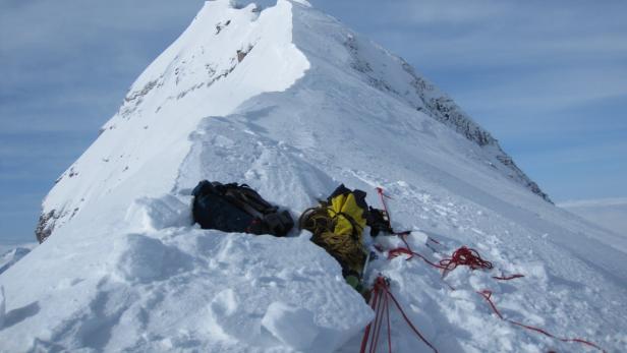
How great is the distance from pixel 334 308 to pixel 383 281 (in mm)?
839

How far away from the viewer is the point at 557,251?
5684 mm

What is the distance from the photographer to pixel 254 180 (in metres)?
5.57

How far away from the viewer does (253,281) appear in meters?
3.30

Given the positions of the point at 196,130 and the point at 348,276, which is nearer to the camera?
the point at 348,276

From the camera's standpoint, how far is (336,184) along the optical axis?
612 centimetres

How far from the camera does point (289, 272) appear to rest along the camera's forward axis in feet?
11.5

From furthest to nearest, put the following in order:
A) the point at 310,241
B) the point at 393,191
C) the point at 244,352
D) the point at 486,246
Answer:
the point at 393,191 → the point at 486,246 → the point at 310,241 → the point at 244,352

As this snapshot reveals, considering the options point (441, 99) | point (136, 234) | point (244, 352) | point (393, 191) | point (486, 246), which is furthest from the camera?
point (441, 99)

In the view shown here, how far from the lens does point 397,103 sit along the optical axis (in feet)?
52.0

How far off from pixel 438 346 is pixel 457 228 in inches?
96.0

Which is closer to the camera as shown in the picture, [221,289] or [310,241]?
[221,289]

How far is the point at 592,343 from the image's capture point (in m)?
3.91

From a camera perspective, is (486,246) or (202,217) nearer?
(202,217)

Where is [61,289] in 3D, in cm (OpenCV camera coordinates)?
(-161, 72, 321)

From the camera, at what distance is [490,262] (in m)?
4.78

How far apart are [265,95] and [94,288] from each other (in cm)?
918

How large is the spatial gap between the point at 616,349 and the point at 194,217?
3.54 metres

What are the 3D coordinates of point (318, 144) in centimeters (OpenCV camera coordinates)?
(8, -52, 831)

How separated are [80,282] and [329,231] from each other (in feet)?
6.61

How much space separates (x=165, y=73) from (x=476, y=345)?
181ft

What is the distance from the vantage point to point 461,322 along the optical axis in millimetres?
3773

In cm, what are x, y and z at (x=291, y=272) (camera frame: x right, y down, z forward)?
(-15, 67, 350)
